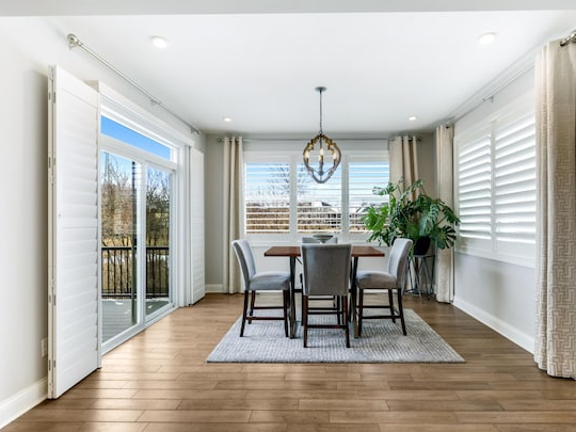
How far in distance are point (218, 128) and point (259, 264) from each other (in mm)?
2171

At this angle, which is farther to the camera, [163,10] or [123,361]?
[123,361]

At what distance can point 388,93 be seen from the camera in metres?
3.88

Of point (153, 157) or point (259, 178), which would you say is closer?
point (153, 157)

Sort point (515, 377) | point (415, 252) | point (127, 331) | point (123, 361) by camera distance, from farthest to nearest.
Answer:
point (415, 252) > point (127, 331) > point (123, 361) > point (515, 377)

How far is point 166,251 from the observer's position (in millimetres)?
4673

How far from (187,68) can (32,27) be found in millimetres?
1194

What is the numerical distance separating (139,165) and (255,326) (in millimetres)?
2129

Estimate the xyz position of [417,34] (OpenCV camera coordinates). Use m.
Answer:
(0.96, -1.34, 2.66)

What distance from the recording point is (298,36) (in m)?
2.72

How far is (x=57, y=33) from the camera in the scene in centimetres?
256

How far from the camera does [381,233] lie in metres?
5.20

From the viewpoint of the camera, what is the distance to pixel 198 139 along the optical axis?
5552mm

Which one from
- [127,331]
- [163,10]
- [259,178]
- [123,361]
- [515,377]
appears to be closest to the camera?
[163,10]

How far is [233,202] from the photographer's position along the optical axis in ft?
18.6

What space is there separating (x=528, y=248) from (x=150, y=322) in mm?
3922

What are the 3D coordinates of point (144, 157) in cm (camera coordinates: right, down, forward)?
(-155, -64, 402)

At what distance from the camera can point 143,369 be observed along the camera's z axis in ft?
9.37

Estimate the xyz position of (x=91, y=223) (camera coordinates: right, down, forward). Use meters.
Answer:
(-1.46, 0.06, 2.76)

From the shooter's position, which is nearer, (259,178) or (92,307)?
(92,307)

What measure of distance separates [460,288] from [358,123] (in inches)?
103

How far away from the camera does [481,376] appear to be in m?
2.60

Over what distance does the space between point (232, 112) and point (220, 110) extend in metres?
0.15
